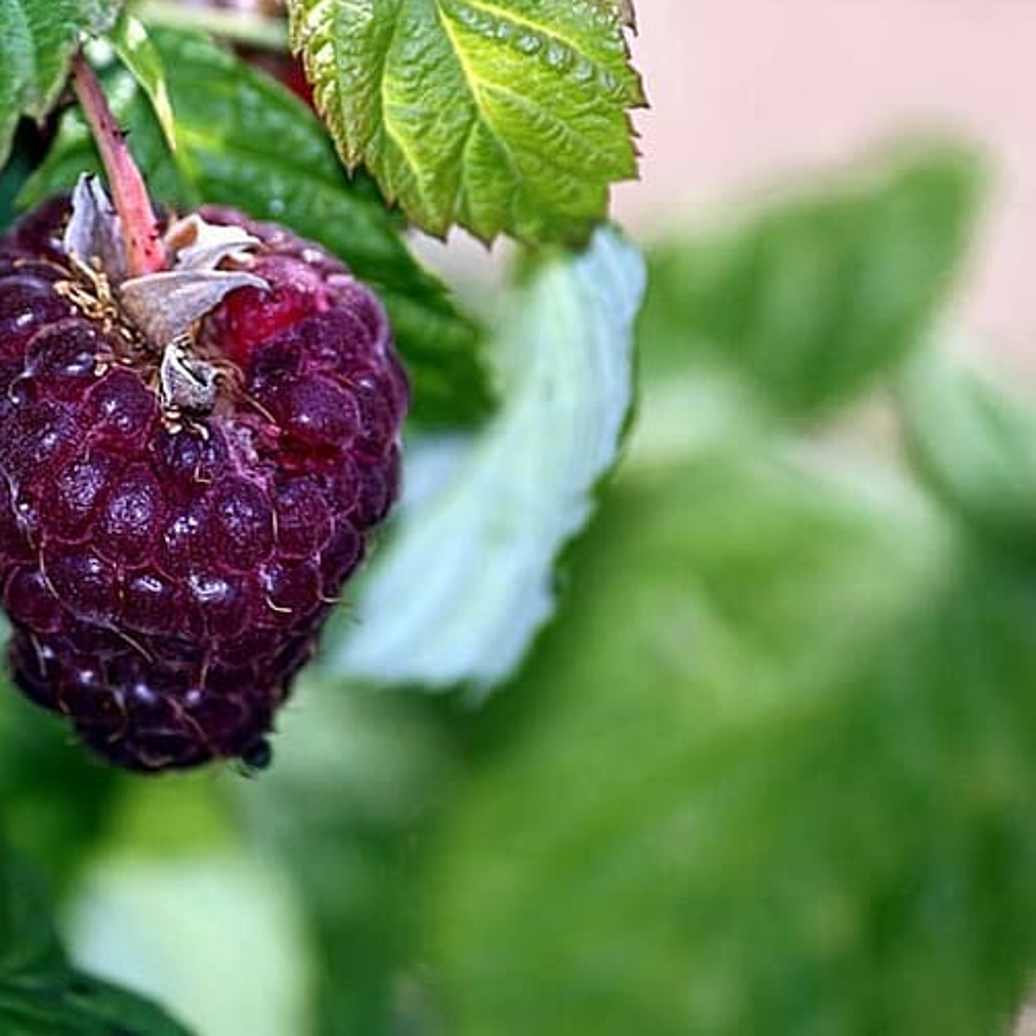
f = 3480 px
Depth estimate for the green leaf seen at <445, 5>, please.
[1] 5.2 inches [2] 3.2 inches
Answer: [1] 5.2 inches
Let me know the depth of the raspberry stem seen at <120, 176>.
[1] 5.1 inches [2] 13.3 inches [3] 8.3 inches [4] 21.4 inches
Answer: [1] 5.1 inches
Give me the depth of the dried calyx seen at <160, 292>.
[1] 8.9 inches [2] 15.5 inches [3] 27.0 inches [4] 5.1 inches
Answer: [4] 5.1 inches
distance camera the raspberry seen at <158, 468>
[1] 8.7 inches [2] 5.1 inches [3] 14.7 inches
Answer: [2] 5.1 inches
